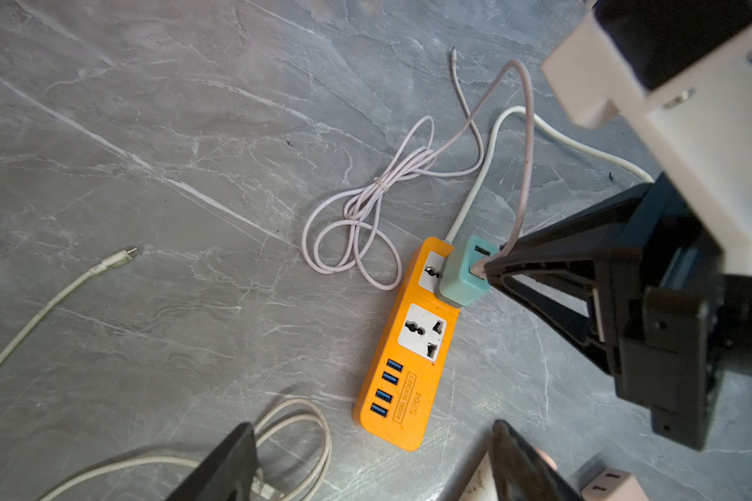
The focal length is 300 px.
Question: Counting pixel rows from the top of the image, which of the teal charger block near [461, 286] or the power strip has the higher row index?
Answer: the power strip

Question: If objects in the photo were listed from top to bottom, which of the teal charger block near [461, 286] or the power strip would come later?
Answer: the power strip

